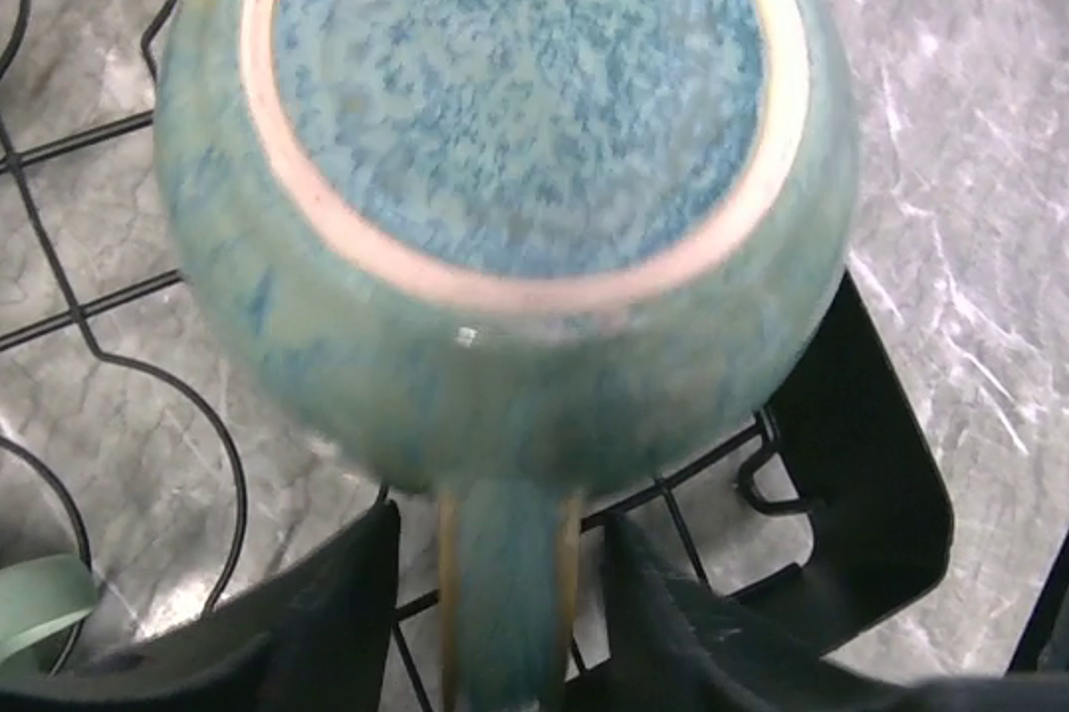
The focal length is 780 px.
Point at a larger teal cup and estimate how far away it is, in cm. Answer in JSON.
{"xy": [514, 195], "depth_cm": 9.4}
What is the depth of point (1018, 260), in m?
0.242
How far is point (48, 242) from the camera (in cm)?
18.1
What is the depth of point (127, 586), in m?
0.185
